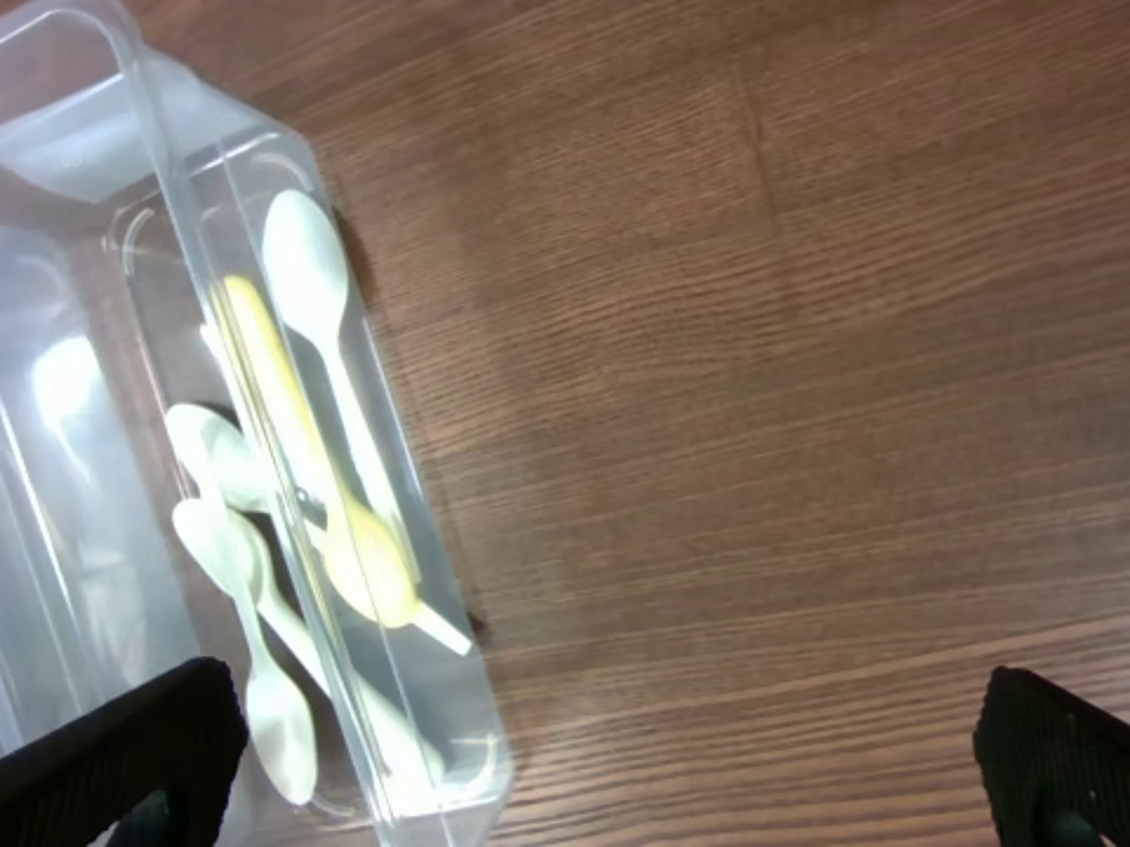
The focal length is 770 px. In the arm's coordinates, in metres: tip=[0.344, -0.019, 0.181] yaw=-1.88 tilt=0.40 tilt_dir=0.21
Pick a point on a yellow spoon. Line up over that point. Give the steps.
Yellow spoon: at (370, 579)
Spot straight below the gripper: (717, 474)
Gap right in the picture ~ -0.135 m
Gap up in the picture ~ -0.046 m
Picture right, in the arm's axes = (cos(yaw), sin(yaw)) = (cos(-1.88), sin(-1.88)) = (-0.304, -0.953)
Picture up, in the arm's axes = (-sin(yaw), cos(yaw)) = (0.953, -0.304)
Move = gap right * picture right + gap up * picture up = -0.135 * (-0.304, -0.953) + (-0.046) * (0.953, -0.304) = (-0.003, 0.143) m
Target = tip + move = (0.344, -0.019) + (-0.003, 0.143) = (0.341, 0.124) m
Length of the move = sqrt((-0.003)**2 + 0.143**2) = 0.143 m
Lined up already (within 0.02 m)? 0.143 >= 0.02, so no
